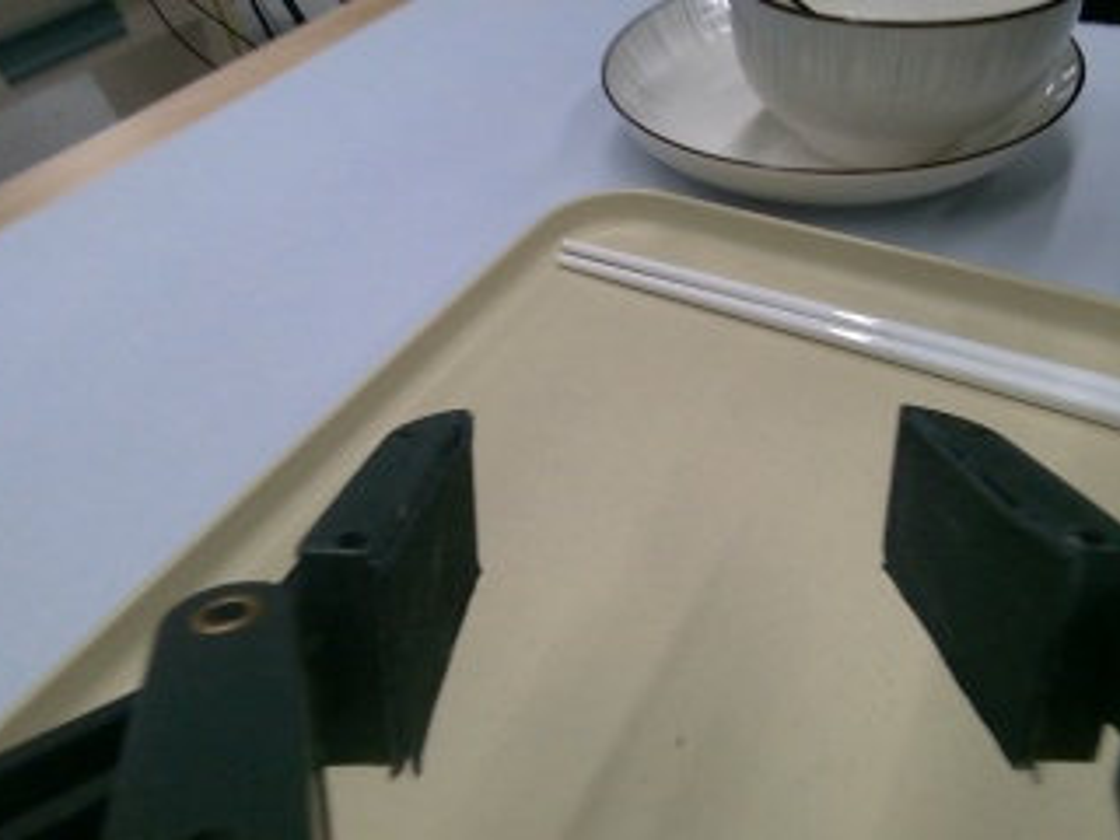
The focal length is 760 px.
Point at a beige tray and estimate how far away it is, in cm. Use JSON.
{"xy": [701, 691], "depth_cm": 16.1}
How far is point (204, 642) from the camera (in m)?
0.06
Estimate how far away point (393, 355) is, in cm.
22.5
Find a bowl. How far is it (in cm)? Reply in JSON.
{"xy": [880, 82], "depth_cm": 22.8}
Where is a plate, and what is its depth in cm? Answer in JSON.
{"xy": [680, 96], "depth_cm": 32.3}
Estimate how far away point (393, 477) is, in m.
0.08
